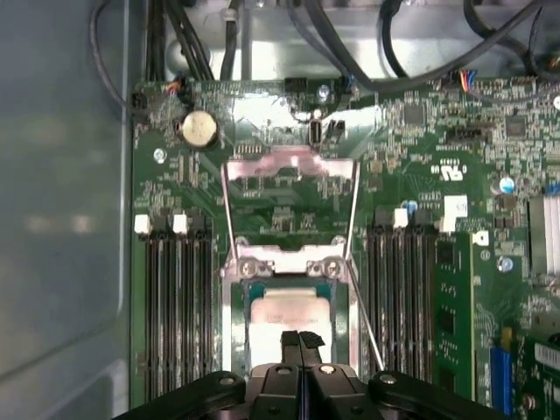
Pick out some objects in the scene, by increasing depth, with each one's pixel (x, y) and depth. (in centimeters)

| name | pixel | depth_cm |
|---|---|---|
| black cable | [328, 34] | 15.2 |
| black cable | [94, 19] | 16.2 |
| green circuit board | [440, 253] | 18.0 |
| blue connector | [500, 367] | 18.4 |
| black cable | [477, 25] | 18.8 |
| metal CPU socket bracket | [334, 261] | 19.1 |
| black memory slot | [409, 291] | 19.1 |
| black memory slot | [400, 277] | 19.2 |
| blue connector | [554, 188] | 19.4 |
| black memory slot | [152, 260] | 19.4 |
| black memory slot | [189, 287] | 19.4 |
| black memory slot | [205, 248] | 19.5 |
| black cable | [397, 66] | 20.5 |
| black cable | [192, 39] | 21.2 |
| black cable | [195, 69] | 21.2 |
| black cable | [301, 28] | 21.5 |
| black cable | [226, 73] | 21.6 |

